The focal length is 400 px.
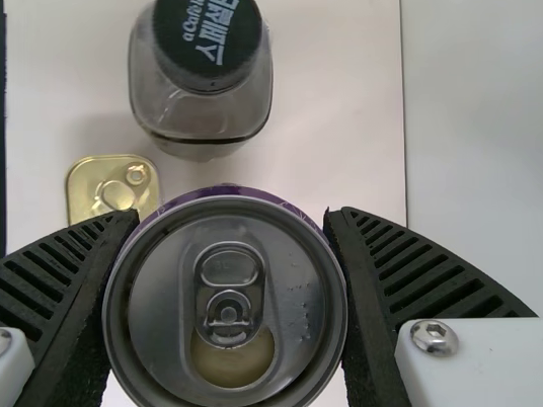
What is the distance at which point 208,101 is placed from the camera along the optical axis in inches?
6.30

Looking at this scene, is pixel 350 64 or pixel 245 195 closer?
pixel 245 195

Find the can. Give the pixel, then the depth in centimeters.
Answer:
[232, 306], 8.8 centimeters

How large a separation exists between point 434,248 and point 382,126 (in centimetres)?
24.9

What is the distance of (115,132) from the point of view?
11.11 inches

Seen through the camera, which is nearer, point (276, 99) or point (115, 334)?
point (115, 334)

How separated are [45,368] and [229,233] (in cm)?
4.4

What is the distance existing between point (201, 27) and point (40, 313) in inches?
3.98

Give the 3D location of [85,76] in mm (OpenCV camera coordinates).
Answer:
(-133, -91, 278)

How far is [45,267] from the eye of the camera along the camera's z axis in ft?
0.290

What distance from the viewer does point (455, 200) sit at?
0.910 ft

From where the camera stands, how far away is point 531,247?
0.720ft

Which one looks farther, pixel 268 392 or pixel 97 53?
pixel 97 53

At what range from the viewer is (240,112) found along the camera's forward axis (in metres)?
0.171

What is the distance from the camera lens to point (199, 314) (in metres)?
0.088

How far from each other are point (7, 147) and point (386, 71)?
0.954 ft

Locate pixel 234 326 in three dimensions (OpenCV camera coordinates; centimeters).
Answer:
(-0.8, 2.7, 8.8)

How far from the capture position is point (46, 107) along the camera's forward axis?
273 mm
